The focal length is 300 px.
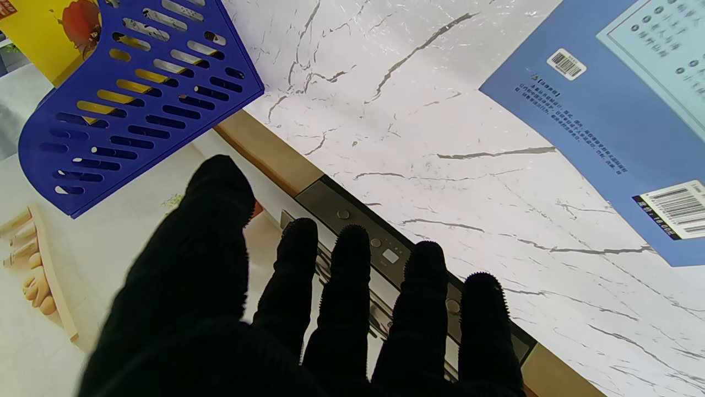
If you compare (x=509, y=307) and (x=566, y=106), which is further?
(x=509, y=307)

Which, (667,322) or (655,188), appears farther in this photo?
(667,322)

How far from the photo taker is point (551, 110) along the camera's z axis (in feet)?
0.50

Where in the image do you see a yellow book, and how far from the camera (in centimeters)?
[50, 33], 30.8 centimeters

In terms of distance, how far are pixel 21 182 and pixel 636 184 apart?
4.319 ft

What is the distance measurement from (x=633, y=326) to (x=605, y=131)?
16.9cm

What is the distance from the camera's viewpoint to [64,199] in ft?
1.16

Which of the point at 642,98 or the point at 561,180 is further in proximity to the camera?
the point at 561,180

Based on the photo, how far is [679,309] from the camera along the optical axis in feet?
0.59

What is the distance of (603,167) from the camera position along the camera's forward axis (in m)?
0.15

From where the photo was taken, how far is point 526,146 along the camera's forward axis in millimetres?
191

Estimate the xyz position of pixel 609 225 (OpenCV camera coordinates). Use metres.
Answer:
(0.165, 0.011, 0.183)

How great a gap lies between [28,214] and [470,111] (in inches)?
43.01

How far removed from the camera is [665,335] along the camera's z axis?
20.0 cm

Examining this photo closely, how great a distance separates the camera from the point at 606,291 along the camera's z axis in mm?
216

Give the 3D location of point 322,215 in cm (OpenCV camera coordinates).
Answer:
(-3.9, 1.4, 64.3)

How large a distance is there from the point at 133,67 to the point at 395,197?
1.115 ft

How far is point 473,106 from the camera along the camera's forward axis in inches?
7.93
